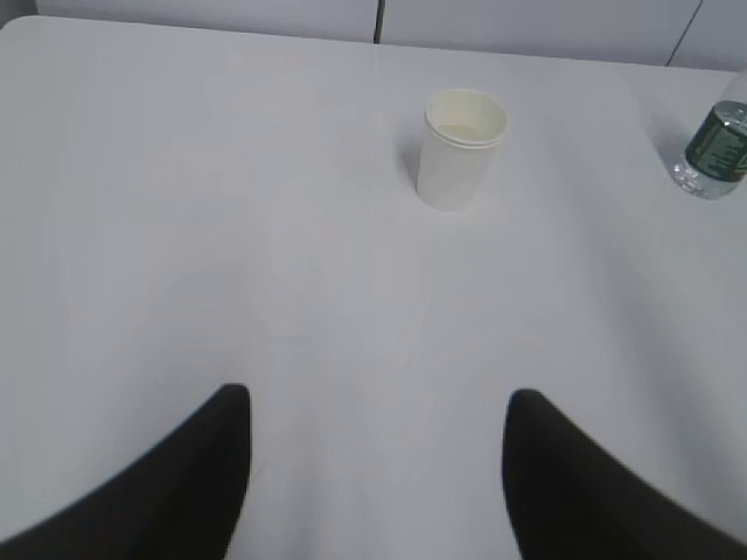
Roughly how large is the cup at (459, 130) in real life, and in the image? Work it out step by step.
Real size: about 10.6 cm
Edge pixels: (428, 203), (477, 91)
Size in the image = sqrt((477 - 428)^2 + (203 - 91)^2) = 122 px
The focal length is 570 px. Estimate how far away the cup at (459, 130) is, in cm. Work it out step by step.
Depth = focal length * real size / size in the image = 570 * 10.6 / 122 = 49.5 cm
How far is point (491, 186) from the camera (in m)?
0.53
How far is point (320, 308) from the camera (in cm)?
41.8
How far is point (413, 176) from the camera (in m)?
0.53
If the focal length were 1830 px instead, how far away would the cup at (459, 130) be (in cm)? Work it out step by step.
Depth = focal length * real size / size in the image = 1830 * 10.6 / 122 = 159.0 cm
